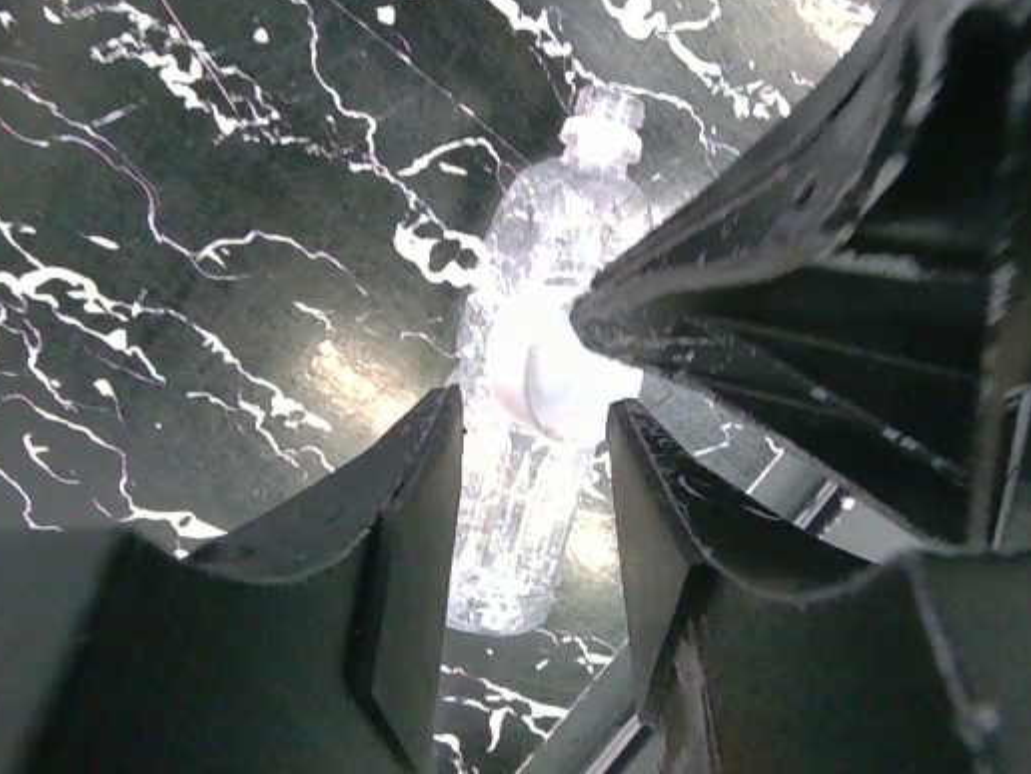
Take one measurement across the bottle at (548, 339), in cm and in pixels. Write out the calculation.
Real size ~ 19.8 cm
Edge pixels: (530, 629), (562, 128)
Apparent size = sqrt((562 - 530)**2 + (629 - 128)**2) = 502 px
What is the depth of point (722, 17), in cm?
32.5
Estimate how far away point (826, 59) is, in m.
0.34
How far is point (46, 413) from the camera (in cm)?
31.5
